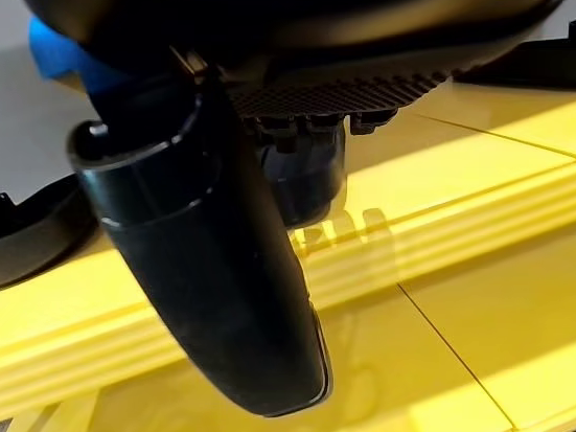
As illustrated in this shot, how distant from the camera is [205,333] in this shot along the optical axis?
0.208 feet

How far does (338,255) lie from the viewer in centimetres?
20.9

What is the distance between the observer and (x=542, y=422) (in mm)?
418

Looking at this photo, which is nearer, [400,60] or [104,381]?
[400,60]

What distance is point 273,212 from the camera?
0.066m

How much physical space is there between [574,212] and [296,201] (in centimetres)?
19.8

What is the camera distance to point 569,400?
43.1 cm

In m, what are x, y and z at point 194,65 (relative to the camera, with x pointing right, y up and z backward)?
(-0.015, 0.025, -0.054)

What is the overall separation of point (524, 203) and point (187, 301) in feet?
0.787

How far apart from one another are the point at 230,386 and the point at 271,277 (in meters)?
0.030

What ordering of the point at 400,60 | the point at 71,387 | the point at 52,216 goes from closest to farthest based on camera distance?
the point at 400,60
the point at 71,387
the point at 52,216

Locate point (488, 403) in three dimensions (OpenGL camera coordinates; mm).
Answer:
(296, -276, -452)

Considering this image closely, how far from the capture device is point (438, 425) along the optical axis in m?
0.445

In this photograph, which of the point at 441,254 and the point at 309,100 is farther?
the point at 441,254

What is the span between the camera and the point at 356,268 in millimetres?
212

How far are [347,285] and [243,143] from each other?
174 millimetres

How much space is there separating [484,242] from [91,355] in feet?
0.897

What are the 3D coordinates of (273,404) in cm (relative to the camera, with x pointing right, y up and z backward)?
(-0.4, -4.6, -7.7)

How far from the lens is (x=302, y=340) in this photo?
0.072 meters

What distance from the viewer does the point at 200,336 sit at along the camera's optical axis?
64 mm

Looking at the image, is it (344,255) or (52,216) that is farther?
(52,216)

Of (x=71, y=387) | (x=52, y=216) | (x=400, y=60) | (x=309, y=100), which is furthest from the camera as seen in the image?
(x=52, y=216)

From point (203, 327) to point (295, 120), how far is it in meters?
0.085
